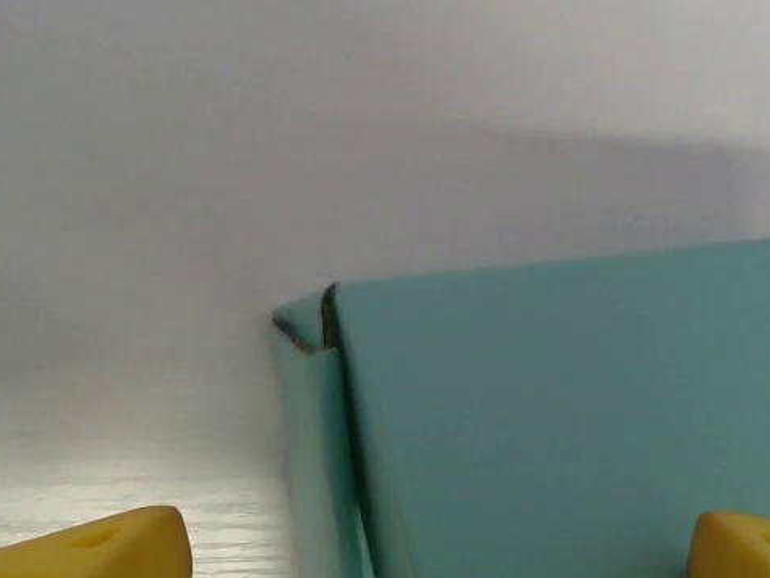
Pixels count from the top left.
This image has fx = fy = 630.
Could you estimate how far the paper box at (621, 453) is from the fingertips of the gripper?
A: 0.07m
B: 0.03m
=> B
